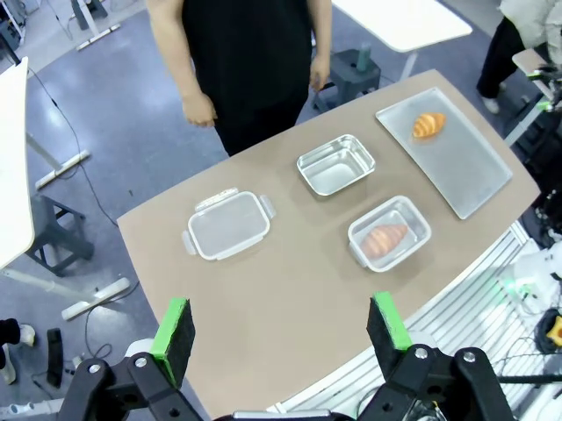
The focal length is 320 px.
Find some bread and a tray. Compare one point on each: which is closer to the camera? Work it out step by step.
Bread: at (385, 237), depth ≈ 73.2 cm
Tray: at (459, 161), depth ≈ 85.8 cm
Depths: 73.2 < 85.8
Closer to the camera: bread
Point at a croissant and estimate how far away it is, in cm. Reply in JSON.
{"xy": [430, 123], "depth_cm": 85.4}
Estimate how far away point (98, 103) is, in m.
2.08
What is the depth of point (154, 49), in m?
2.31
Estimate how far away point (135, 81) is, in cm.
215.9
